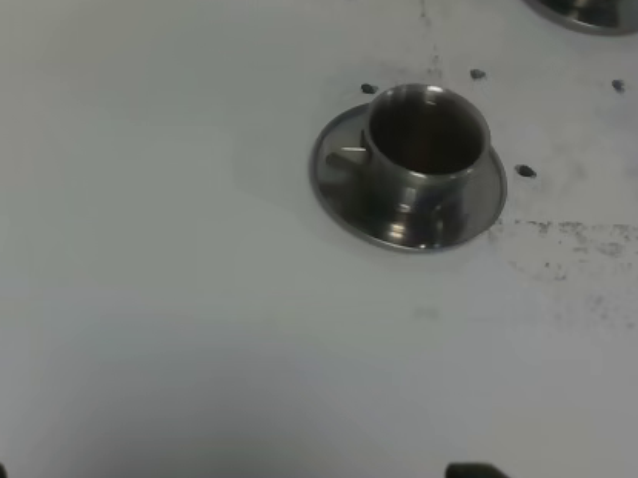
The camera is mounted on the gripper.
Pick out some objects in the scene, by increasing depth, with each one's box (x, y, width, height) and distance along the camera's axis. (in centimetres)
- metal cup: [327, 85, 163, 133], 44.0 cm
- metal saucer: [309, 105, 198, 147], 44.4 cm

